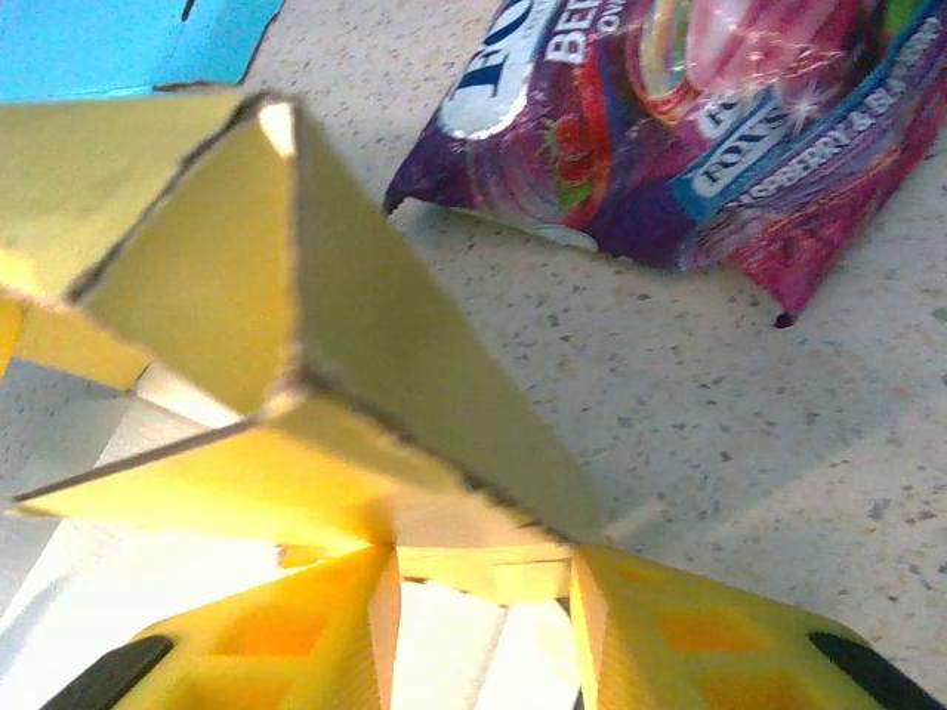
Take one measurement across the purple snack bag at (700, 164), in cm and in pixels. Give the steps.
Physical size ≈ 14.3 cm
Edges: (403, 164), (916, 164)
Apparent size = 916 - 403 = 513 px
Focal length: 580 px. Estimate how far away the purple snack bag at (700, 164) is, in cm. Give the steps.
Depth = focal length * physical size / apparent size = 580 * 14.3 / 513 = 16.2 cm
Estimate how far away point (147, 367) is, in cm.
25.2
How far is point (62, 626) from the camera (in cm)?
21.8
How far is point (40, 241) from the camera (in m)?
0.052
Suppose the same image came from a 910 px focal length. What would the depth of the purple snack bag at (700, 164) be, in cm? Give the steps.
Depth = focal length * physical size / apparent size = 910 * 14.3 / 513 = 25.4 cm
